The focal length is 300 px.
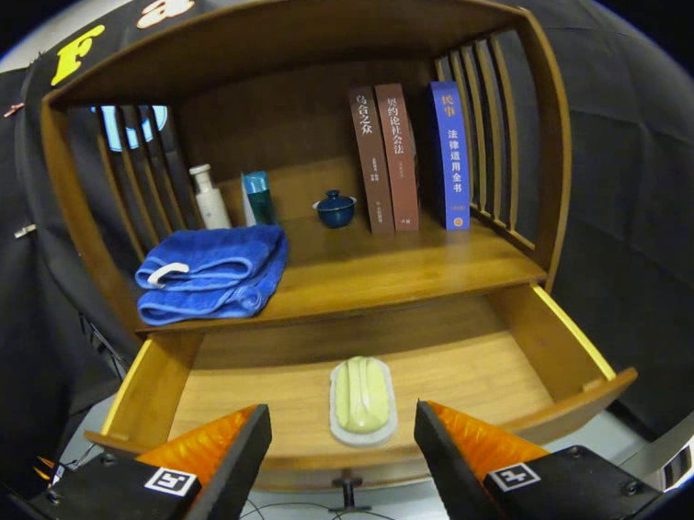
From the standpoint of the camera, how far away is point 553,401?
0.837 feet

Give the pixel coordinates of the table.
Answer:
(391, 266)

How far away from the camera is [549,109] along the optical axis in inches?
8.79

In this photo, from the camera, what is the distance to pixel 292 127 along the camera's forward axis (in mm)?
523

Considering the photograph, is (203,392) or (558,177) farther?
(203,392)

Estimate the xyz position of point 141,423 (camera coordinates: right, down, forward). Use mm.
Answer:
(-240, 210, 235)

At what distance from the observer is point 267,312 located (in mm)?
327

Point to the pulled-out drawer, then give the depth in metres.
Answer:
[580,352], 0.222 metres

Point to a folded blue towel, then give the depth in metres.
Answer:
(221, 286), 0.319 metres

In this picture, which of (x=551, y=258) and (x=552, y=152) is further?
(x=551, y=258)

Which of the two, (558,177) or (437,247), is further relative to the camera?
(437,247)

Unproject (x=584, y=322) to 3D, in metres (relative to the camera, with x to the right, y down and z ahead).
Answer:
(0.802, 0.213, 0.760)

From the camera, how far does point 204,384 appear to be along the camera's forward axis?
0.360 metres

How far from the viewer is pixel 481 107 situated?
1.269 ft

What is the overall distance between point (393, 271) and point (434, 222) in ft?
0.589

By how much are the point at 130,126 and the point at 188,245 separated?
0.277 m

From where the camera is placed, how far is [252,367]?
15.33 inches

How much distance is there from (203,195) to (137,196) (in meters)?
0.117

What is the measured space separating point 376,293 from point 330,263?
0.351ft

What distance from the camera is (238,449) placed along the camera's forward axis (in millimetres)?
85
